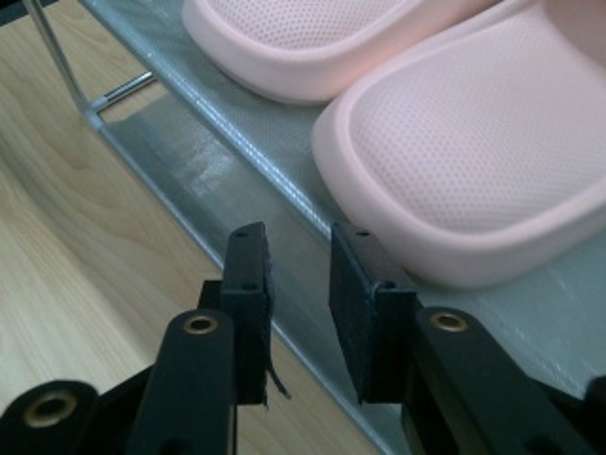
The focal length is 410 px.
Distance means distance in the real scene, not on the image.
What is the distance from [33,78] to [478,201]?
17.32 inches

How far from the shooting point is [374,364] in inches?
3.14

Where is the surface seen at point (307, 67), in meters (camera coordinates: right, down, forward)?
(0.001, -0.060, 0.155)

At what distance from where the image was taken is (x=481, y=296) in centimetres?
14.8

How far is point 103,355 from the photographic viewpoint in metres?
0.290

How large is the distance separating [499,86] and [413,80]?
3.4cm

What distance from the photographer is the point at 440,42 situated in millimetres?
174

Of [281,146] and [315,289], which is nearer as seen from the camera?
[281,146]

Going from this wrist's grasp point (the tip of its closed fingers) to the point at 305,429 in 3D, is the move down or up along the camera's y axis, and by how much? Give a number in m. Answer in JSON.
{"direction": "down", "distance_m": 0.134}

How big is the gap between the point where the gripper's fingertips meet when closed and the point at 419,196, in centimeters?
4.9

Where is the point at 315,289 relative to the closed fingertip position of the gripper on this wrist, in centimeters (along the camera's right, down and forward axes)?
(1.1, 4.3, 21.8)

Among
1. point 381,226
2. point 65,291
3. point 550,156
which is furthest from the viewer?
point 65,291

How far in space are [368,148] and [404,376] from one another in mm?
83

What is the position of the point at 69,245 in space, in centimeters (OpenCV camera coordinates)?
(-19.3, 1.5, 32.2)

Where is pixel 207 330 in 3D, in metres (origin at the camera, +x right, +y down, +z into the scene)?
(-0.016, 0.017, 0.067)

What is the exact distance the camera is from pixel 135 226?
337mm

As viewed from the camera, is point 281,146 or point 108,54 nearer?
point 281,146

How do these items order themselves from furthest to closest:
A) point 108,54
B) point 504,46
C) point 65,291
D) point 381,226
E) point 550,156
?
point 108,54
point 65,291
point 504,46
point 550,156
point 381,226

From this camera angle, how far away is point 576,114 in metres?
0.167

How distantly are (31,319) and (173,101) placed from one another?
234mm

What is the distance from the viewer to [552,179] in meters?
0.149

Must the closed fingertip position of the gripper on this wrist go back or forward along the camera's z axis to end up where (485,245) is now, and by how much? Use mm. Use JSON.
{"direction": "forward", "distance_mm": 21}

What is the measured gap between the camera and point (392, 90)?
0.157 m

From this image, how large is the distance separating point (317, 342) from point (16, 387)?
0.718 feet

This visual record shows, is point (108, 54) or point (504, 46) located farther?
point (108, 54)

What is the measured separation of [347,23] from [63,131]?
0.322 metres

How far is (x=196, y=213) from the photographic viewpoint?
1.136ft
